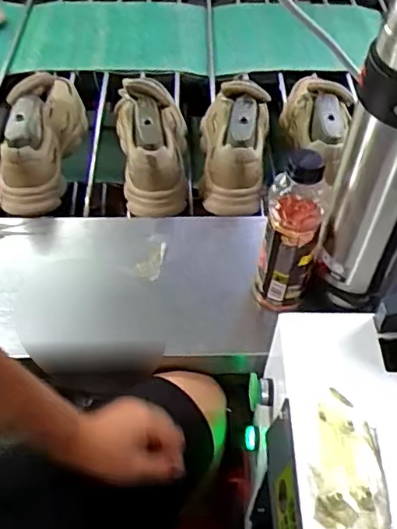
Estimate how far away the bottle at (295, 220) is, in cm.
67.1
